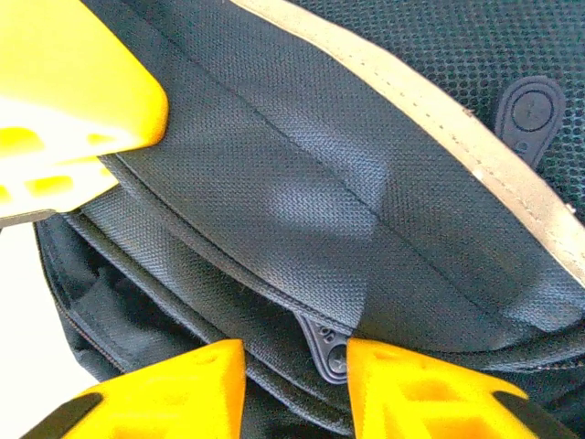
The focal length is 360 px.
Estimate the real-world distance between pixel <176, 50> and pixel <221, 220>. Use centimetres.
4.3 cm
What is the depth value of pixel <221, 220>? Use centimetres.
8.3 cm
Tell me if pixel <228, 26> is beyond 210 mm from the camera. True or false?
False
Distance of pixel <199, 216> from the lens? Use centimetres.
8.3 cm
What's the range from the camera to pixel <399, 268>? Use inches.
3.3 in
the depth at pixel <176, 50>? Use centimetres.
8.6 cm
